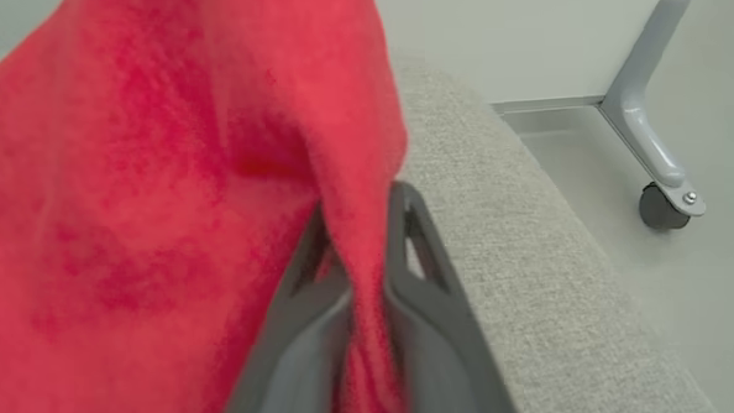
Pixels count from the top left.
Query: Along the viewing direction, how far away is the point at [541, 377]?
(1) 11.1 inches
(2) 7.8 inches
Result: 2
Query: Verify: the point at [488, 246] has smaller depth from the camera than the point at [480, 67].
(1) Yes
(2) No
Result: 1
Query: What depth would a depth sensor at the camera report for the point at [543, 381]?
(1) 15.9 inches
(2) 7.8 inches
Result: 2
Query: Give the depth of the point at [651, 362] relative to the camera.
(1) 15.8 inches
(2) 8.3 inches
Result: 2
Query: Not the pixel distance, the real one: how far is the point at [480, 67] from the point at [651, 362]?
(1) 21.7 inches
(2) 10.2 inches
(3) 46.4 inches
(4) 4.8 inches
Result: 1
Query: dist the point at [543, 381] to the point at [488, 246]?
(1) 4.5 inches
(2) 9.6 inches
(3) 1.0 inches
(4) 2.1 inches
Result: 4
